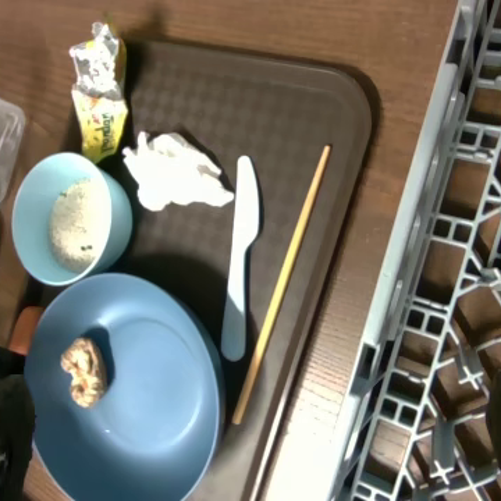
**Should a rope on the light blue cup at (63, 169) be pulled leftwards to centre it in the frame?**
no

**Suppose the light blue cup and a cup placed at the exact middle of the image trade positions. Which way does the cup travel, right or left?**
left

